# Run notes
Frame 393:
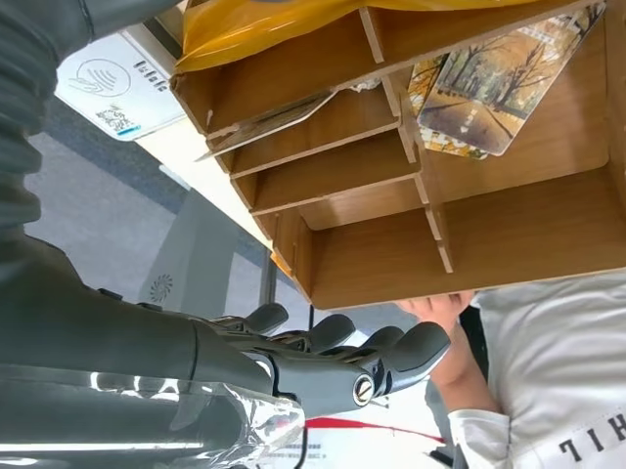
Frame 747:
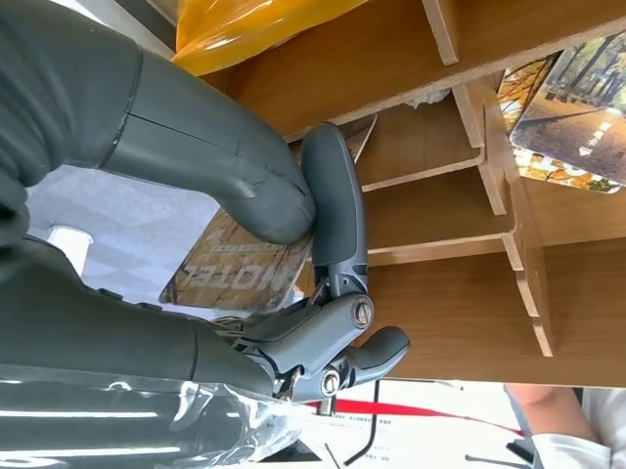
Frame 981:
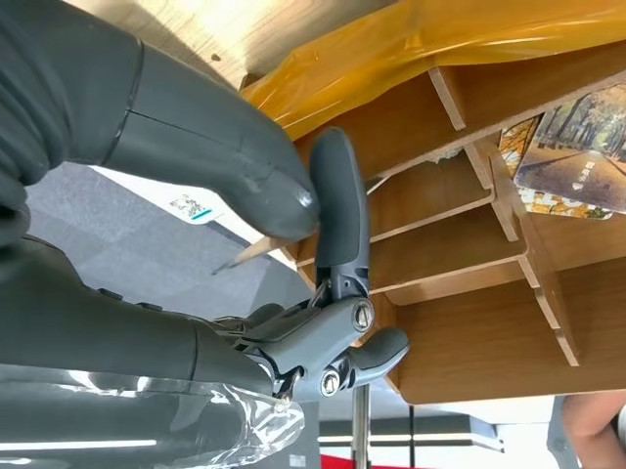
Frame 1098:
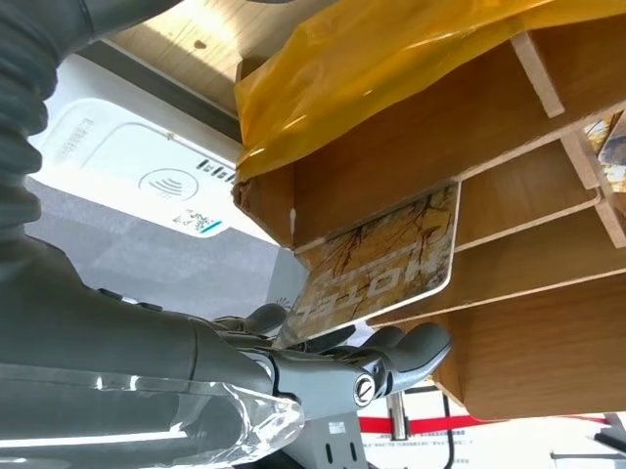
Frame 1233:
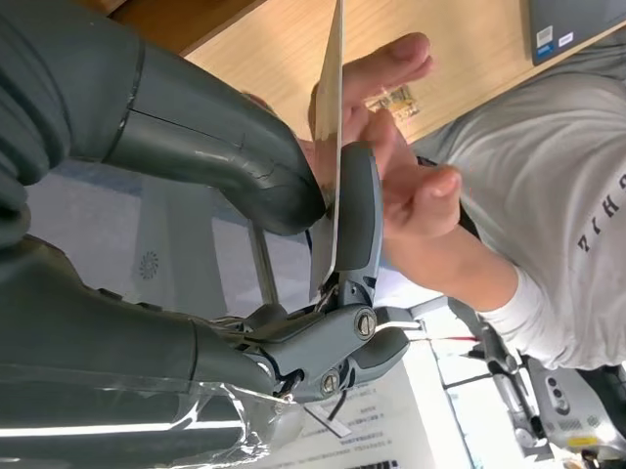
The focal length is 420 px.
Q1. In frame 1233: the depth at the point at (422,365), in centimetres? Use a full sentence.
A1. Measured from the camera, the point at (422,365) is 573.8 centimetres away.

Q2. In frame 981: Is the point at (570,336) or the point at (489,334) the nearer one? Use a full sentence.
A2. Between the point at (570,336) and the point at (489,334), the one that comes first in depth is the point at (570,336).

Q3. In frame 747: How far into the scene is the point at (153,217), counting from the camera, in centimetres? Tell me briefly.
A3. The camera depth at the point at (153,217) is 256.5 centimetres.

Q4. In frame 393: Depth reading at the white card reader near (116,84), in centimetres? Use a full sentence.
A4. The camera is separated from the white card reader near (116,84) by 26.1 centimetres.

